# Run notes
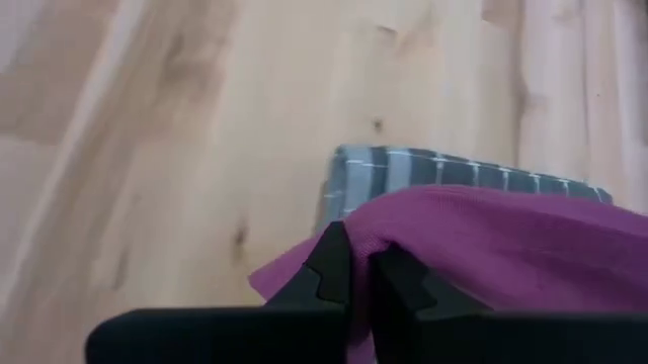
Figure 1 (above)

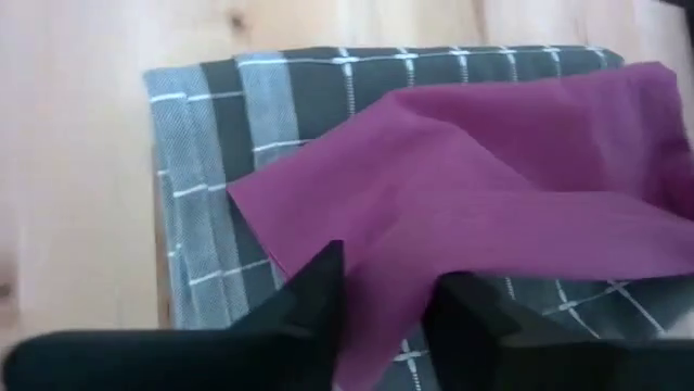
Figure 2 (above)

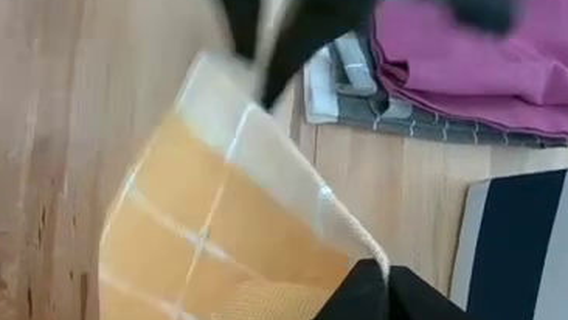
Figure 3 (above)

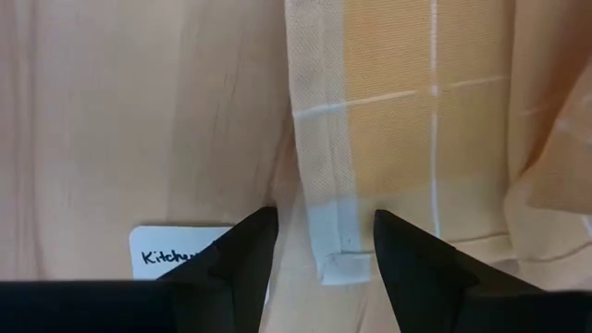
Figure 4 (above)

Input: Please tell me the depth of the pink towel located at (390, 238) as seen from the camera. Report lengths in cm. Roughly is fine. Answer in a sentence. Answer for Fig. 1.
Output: The distance between the lens and the pink towel located at (390, 238) is 9 centimetres.
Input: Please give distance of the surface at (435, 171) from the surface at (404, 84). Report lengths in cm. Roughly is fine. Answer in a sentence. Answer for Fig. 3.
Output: Measured point to point, the surface at (435, 171) and the surface at (404, 84) are 8 centimetres apart.
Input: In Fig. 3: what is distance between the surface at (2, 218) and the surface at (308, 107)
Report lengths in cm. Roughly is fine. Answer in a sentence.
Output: Going straight from the surface at (2, 218) to the surface at (308, 107) covers 17 centimetres.
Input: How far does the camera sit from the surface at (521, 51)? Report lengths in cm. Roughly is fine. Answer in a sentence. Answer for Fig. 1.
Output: As far as I can tell, the surface at (521, 51) is 33 centimetres from the camera.
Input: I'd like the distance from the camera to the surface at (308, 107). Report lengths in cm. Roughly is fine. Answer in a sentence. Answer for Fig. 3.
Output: The surface at (308, 107) has a depth from the camera of 31 centimetres.
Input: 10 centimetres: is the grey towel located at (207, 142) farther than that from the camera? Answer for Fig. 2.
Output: Yep
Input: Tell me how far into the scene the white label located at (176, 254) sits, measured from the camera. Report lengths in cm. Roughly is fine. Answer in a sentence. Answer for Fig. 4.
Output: The z-distance from the camera to the white label located at (176, 254) is 10 centimetres.
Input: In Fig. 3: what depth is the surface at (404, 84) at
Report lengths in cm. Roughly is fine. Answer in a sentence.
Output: From the lens, the surface at (404, 84) is about 31 centimetres away.
